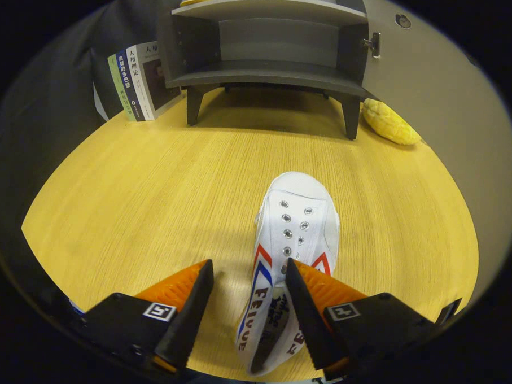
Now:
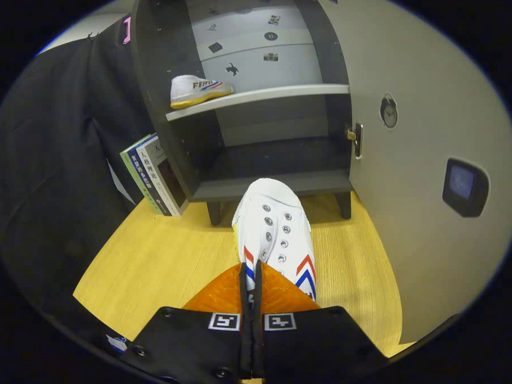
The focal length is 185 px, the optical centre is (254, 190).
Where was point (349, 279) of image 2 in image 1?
[358, 207]
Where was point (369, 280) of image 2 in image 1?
[382, 211]
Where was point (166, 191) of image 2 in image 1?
[145, 90]
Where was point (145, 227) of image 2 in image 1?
[112, 134]
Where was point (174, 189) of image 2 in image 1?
[155, 90]
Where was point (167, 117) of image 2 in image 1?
[172, 12]
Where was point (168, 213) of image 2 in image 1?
[141, 117]
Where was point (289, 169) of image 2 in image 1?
[292, 71]
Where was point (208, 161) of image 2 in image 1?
[200, 60]
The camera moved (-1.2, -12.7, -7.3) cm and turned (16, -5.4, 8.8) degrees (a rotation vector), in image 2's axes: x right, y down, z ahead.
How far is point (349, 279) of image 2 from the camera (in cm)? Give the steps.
Same point in image 1: (358, 207)
Lens distortion: too large to triangulate
Depth by eye ≈ 26.1 cm
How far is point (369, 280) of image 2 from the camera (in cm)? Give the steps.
Same point in image 1: (382, 211)
Lens distortion: too large to triangulate
Depth by eye ≈ 24.4 cm
